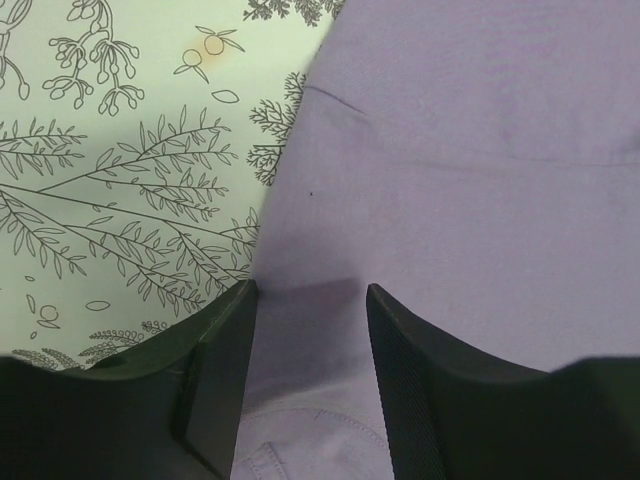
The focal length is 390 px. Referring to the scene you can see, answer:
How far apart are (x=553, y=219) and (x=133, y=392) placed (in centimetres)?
18.8

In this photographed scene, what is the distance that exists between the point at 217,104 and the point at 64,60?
0.050m

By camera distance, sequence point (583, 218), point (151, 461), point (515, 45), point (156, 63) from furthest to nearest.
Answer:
point (583, 218) → point (515, 45) → point (156, 63) → point (151, 461)

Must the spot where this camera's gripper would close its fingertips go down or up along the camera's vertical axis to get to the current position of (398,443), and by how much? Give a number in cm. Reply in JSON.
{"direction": "down", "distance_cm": 2.9}

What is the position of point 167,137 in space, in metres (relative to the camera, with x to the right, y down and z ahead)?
(-0.051, -0.038, 0.138)

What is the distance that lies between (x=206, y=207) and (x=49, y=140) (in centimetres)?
5.6

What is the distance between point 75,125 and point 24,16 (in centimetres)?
3.5

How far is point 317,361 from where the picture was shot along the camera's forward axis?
0.161m

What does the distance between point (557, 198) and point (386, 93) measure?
95mm

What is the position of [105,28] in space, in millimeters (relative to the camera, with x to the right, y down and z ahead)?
(-69, -71, 129)

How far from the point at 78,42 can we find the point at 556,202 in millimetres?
201

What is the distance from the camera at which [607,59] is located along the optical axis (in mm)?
171

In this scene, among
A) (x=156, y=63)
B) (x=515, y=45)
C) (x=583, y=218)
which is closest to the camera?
(x=156, y=63)

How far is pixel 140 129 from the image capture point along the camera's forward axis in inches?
5.36

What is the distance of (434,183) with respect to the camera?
0.163 meters

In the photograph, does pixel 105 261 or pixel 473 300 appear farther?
pixel 473 300

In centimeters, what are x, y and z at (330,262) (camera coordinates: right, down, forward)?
(0.7, 0.8, 15.7)

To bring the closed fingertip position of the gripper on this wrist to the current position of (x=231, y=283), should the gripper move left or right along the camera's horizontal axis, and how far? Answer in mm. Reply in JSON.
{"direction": "left", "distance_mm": 30}

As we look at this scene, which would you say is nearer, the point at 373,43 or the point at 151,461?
the point at 151,461

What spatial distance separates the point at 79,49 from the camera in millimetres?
128

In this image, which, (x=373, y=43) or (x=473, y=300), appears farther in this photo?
(x=473, y=300)

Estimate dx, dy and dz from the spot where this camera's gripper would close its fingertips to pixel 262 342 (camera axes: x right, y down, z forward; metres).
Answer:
(-0.018, 0.021, 0.005)

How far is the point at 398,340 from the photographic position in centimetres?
9.4

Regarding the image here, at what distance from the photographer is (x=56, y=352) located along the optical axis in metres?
0.143

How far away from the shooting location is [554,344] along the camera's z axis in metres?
0.191

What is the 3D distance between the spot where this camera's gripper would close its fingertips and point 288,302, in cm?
1.1

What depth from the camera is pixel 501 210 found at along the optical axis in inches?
6.77
